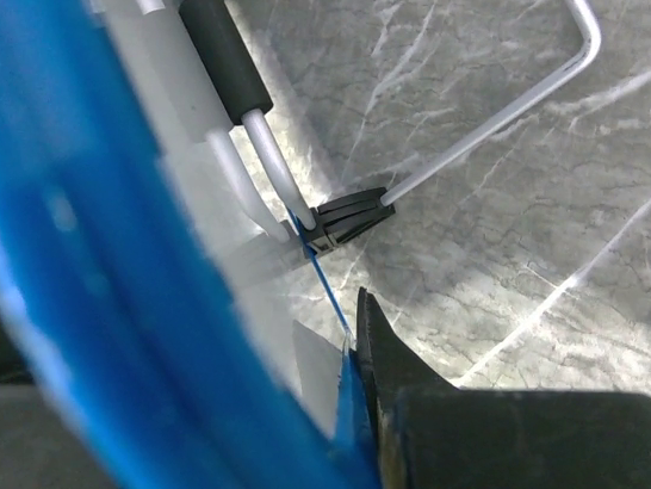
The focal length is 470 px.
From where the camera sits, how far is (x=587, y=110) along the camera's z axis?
13.6 cm

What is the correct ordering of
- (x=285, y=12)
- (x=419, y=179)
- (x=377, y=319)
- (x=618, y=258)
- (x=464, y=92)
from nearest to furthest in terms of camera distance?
1. (x=377, y=319)
2. (x=618, y=258)
3. (x=464, y=92)
4. (x=419, y=179)
5. (x=285, y=12)

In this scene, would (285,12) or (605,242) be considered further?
(285,12)

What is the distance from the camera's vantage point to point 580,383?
0.161 metres

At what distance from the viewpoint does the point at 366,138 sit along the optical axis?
0.206m

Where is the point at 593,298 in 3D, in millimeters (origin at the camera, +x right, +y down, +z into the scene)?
(89, 18, 149)

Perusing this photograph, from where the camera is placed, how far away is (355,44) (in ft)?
0.643

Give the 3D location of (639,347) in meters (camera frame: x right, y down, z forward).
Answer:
(0.100, 0.033, 0.142)

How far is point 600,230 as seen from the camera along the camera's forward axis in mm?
142

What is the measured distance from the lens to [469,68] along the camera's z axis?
0.526ft

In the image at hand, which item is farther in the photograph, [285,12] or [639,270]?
[285,12]

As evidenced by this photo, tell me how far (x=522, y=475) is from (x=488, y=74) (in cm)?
15.2

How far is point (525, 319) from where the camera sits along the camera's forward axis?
171mm

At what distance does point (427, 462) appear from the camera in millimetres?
30

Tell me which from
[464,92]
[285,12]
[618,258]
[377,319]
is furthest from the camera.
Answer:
[285,12]

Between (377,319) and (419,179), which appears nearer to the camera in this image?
(377,319)

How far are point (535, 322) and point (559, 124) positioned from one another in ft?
0.234

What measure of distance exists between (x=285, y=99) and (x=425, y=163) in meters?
0.091

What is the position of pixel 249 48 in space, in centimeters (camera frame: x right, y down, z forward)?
(-4.0, -10.5, 25.2)

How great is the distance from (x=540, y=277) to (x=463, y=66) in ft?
0.262

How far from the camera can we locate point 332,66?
0.210 m

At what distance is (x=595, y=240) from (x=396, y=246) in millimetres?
86
